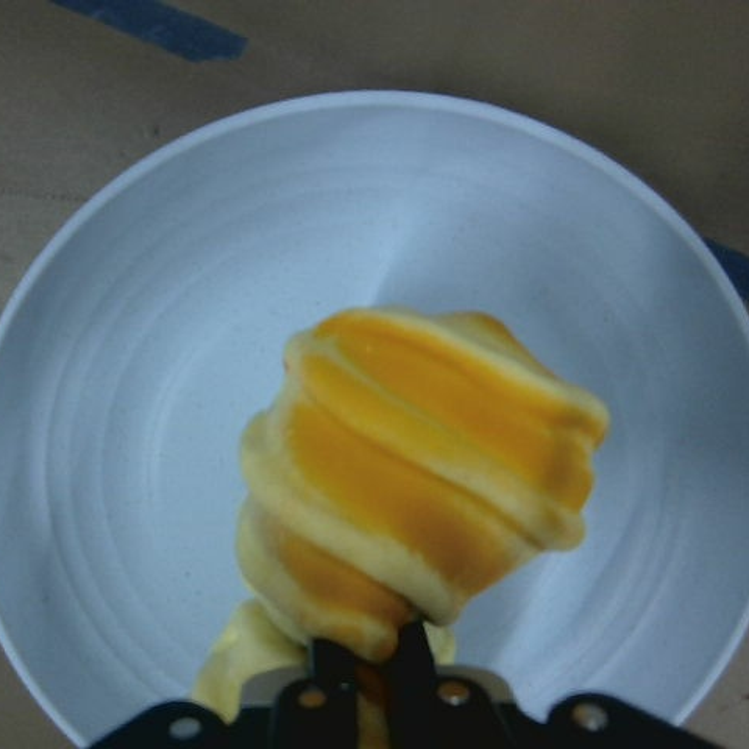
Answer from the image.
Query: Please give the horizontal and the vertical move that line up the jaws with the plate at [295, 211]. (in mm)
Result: 15 left / 96 up
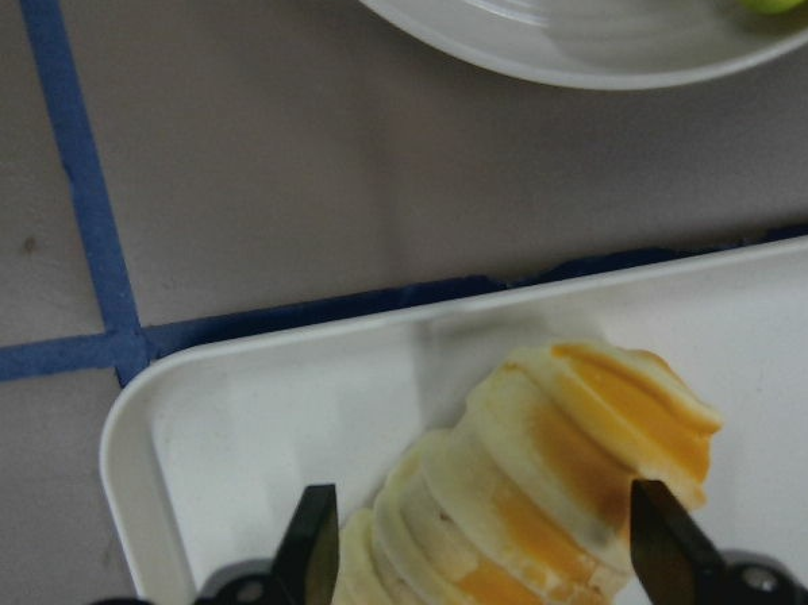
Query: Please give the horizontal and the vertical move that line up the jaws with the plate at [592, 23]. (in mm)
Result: 28 right / 123 up
